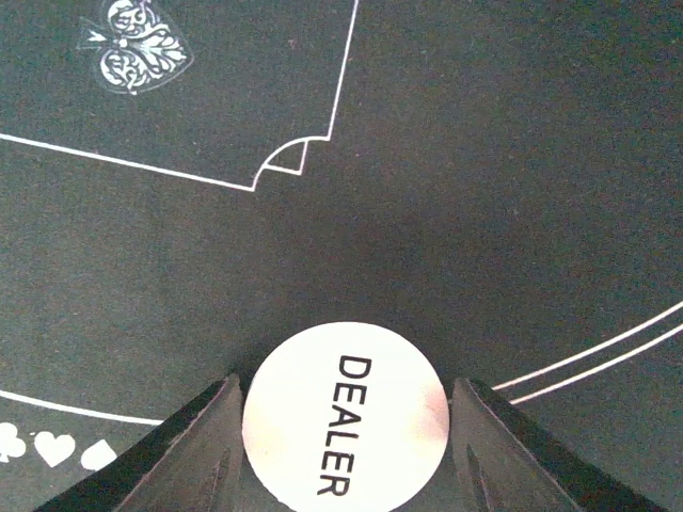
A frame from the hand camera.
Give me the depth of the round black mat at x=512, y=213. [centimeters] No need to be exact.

9 centimetres

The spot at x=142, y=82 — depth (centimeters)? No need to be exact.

9 centimetres

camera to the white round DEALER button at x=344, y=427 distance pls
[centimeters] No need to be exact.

9 centimetres

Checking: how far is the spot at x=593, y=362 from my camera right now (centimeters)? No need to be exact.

10 centimetres

